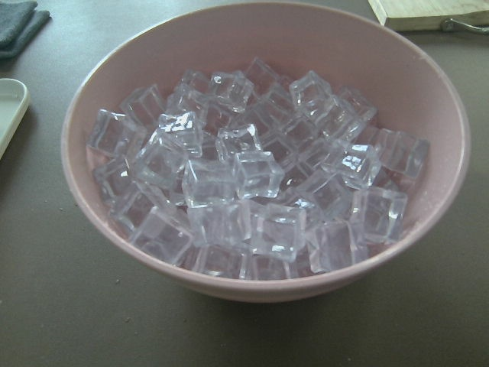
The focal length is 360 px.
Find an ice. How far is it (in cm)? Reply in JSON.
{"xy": [258, 175], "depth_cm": 20.1}
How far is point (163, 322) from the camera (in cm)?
21.7
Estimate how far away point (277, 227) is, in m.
0.177
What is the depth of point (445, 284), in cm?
22.2
